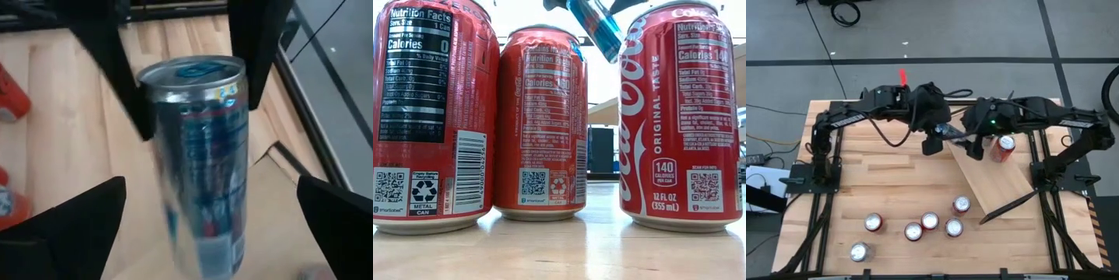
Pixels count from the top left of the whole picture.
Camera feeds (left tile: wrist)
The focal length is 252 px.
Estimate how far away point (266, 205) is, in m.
0.29
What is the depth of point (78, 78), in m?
0.51
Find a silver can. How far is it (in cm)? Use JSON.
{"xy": [200, 155], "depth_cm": 11.3}
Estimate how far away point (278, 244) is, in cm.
27.4
